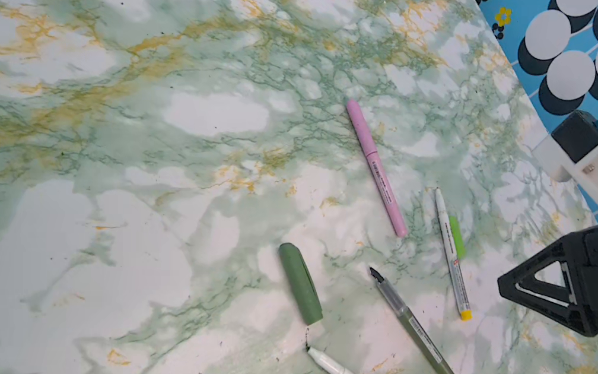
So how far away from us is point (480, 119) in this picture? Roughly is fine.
Roughly 523mm.
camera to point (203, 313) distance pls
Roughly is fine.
I'd say 266mm.
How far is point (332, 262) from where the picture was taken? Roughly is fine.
Roughly 323mm.
